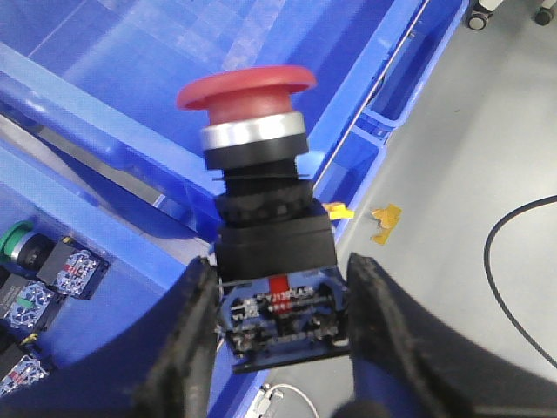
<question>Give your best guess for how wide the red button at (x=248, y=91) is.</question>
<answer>13 millimetres</answer>
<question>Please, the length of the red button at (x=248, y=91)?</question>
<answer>40 millimetres</answer>
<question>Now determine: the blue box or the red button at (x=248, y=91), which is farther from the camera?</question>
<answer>The blue box</answer>
